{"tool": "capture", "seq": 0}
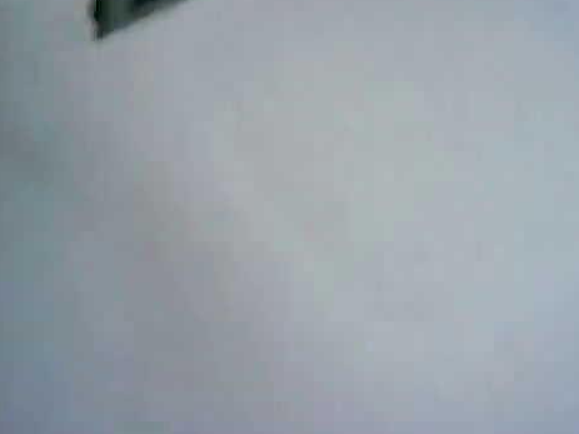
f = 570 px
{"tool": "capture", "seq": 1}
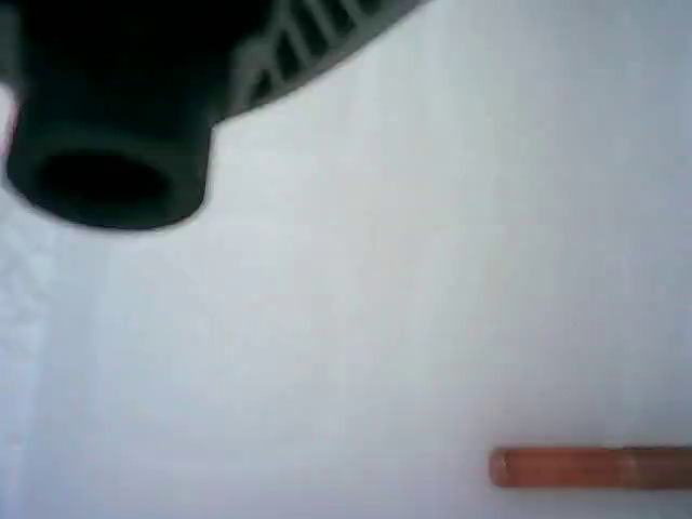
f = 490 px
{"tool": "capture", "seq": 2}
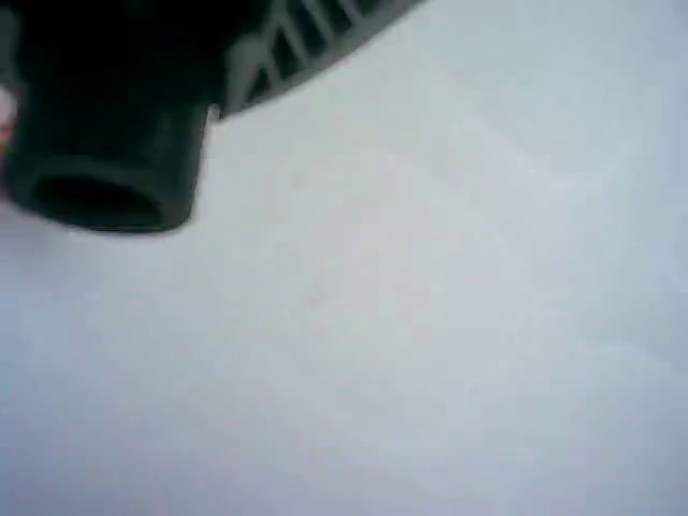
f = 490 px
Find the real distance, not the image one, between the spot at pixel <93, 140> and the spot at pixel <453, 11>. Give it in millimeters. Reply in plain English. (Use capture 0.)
I get 96mm.
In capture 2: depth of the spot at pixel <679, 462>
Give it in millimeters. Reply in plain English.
It's 245mm away.
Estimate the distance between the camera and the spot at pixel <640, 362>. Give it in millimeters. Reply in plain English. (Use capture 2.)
Its depth is about 244mm.
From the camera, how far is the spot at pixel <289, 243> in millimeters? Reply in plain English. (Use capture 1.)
It's 256mm away.
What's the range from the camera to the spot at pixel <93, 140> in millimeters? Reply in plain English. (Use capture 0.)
The camera is 148mm from the spot at pixel <93, 140>.
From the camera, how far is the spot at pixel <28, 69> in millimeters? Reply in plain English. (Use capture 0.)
The spot at pixel <28, 69> sits about 139mm away.
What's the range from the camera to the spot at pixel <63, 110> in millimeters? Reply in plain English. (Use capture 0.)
Somewhere near 143mm.
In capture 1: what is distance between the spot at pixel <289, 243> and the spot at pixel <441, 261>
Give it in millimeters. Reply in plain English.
Somewhere around 80mm.
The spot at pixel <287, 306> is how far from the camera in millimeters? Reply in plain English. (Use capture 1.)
I'd say 260mm.
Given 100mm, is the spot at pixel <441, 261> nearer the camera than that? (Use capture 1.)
no
